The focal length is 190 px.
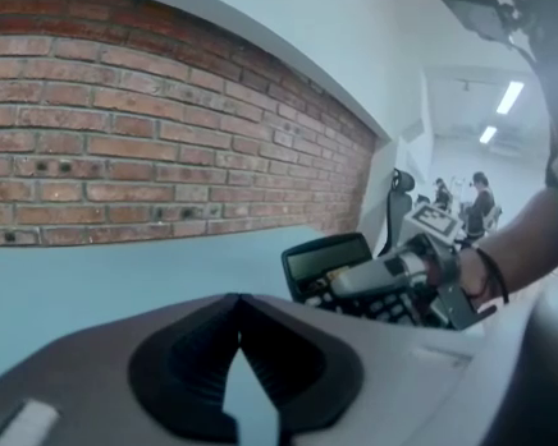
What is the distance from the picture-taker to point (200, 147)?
1.664ft

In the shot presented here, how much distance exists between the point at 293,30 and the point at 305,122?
1.299 feet

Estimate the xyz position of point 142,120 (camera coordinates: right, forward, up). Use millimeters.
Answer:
(-330, 365, 255)

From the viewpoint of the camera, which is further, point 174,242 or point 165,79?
point 174,242

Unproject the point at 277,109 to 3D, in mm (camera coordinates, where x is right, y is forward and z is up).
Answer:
(6, 672, 431)

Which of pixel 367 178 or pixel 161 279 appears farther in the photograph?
pixel 367 178

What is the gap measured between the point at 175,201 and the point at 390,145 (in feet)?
5.352

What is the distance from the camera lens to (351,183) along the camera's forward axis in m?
1.353

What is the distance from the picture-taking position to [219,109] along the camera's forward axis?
0.508 metres

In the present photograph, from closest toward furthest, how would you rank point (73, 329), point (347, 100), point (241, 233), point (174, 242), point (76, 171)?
1. point (73, 329)
2. point (76, 171)
3. point (174, 242)
4. point (241, 233)
5. point (347, 100)

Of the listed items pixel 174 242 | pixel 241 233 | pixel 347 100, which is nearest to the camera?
pixel 174 242

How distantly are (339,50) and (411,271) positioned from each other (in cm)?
88.4

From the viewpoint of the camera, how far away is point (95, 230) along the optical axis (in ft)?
1.180

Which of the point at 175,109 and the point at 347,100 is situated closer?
the point at 175,109

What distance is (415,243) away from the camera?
0.210m

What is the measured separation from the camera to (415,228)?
0.721 feet

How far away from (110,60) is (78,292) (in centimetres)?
52.6

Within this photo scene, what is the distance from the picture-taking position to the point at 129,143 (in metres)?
0.362

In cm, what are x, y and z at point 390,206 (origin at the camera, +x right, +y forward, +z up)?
(79.6, 133.5, 10.4)

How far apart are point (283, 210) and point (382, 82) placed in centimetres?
107.2

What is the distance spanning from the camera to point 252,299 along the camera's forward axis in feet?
0.336

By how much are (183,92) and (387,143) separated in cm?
157.3

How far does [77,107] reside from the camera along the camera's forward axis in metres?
0.241
